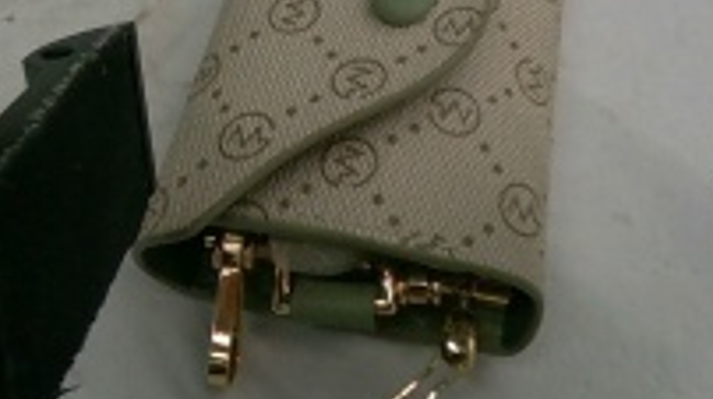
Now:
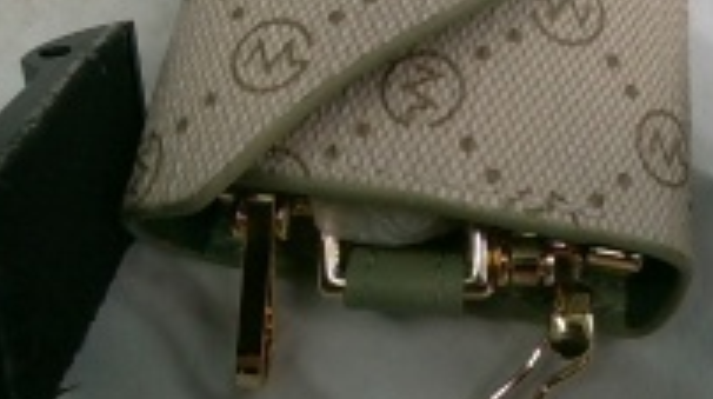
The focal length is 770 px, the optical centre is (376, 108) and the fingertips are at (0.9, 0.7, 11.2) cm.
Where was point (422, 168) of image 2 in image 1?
[345, 215]
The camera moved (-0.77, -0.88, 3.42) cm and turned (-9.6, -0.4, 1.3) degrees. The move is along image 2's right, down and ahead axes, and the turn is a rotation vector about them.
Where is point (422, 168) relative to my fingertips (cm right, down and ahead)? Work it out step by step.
In image 1: (345, 215)
Lens distortion: small
Corrected for the turn = (345, 215) rotated by (9.6, 0.4, -1.3) degrees = (352, 86)
Disparity in y = 86 - 168 = -82 px
Pixels from centre = 86 - 108 = -22 px
Depth = (focal length * move down - pixels from centre * move ahead) / disparity = (770 * (-0.88) - (-22) * 3.42) / (-82) = (-677.6 - (-75.24)) / (-82) = -602.36 / (-82) = 7.3 cm
Right of the camera = (x - centre x) * depth / focal length = (422 - 376) * 7.3 / 770 = 0.4 cm
Down from the camera = (y - centre y) * depth / focal length = (168 - 108) * 7.3 / 770 = 0.6 cm
Offset = (right, down, depth) - fingertips = (0.4, 0.6, 7.3) - (0.9, 0.7, 11.2) = (-0.5, -0.1, -3.9) cm
If I closed now, would that point be between the fingertips? maybe
